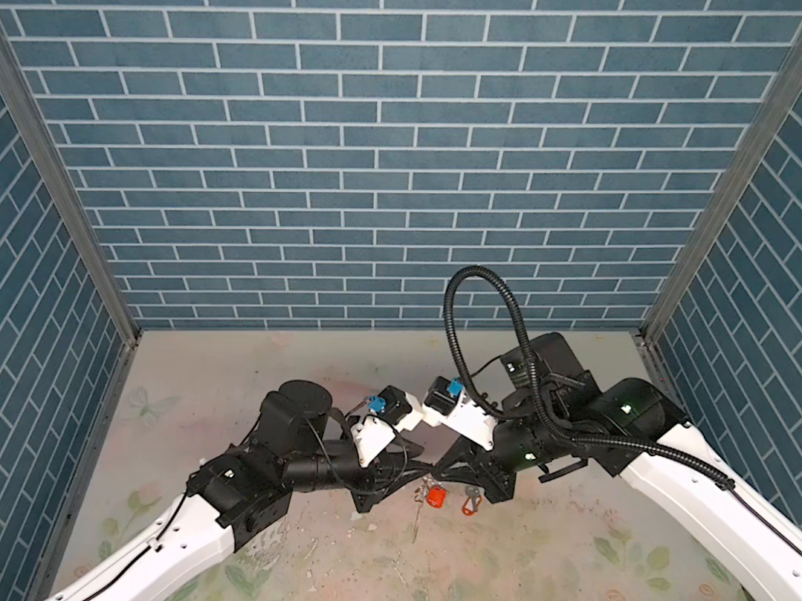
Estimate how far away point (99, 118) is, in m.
0.903
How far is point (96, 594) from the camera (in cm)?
44.1
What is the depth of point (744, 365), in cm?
96.9
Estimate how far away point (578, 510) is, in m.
0.958
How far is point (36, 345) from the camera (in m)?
0.923
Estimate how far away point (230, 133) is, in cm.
92.1
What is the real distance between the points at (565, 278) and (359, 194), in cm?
47.8
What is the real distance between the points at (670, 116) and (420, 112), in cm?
41.5
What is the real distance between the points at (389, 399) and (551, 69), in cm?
62.1
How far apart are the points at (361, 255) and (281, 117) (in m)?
0.306
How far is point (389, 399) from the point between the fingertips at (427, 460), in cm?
14.0
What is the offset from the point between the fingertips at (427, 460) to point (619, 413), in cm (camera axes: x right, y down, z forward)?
15.1, -7.2, -19.7
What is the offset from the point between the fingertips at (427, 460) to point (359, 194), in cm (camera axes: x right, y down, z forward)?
-9.1, -44.2, 32.0
